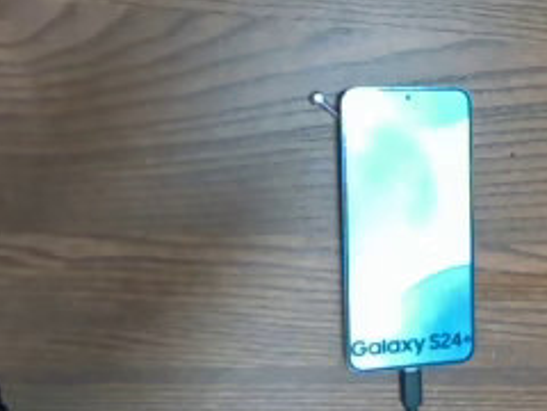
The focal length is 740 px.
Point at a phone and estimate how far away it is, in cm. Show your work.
Position in the image: (406, 227)
Endpoints: (404, 87), (410, 365)
Span in the image = √((410 − 404)² + (365 − 87)²) = 278 px
Real span ≈ 15.6 cm
Distance = focal length × real span ÷ span in the image = 740 × 15.6 ÷ 278 = 41.5 cm
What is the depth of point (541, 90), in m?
0.440
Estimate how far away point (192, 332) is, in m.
0.403
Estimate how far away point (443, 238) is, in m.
0.420
